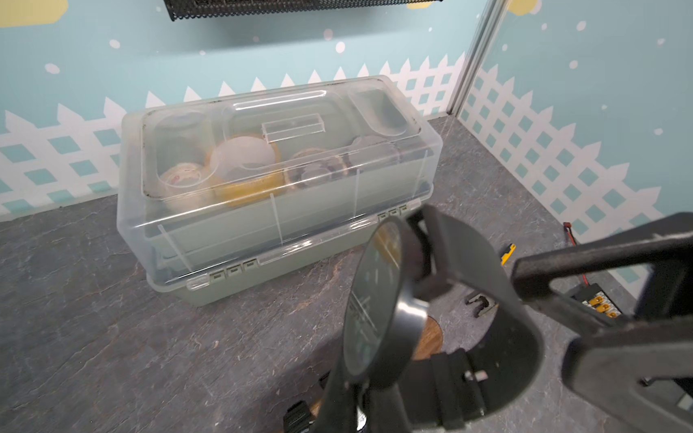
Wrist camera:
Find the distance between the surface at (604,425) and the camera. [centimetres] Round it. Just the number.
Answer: 39
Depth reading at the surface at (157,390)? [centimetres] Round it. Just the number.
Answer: 38
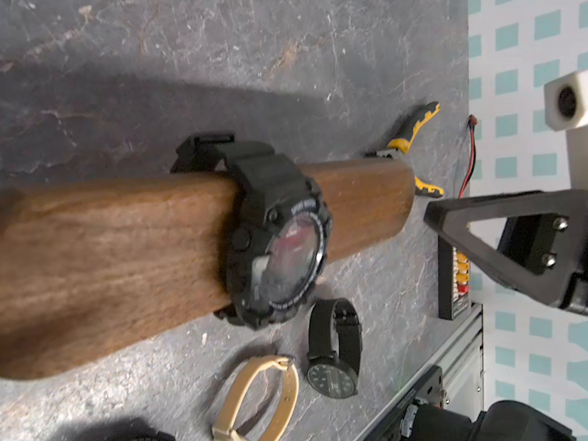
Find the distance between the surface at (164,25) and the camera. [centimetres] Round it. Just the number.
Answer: 22
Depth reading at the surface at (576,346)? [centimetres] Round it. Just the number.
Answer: 63
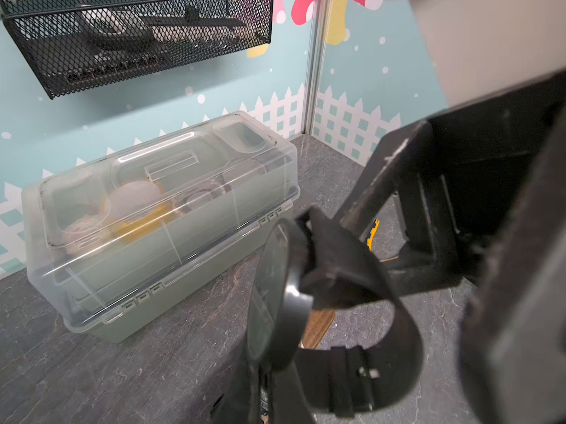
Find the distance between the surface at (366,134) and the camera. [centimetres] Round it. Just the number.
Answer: 76
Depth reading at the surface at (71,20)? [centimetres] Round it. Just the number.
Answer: 26
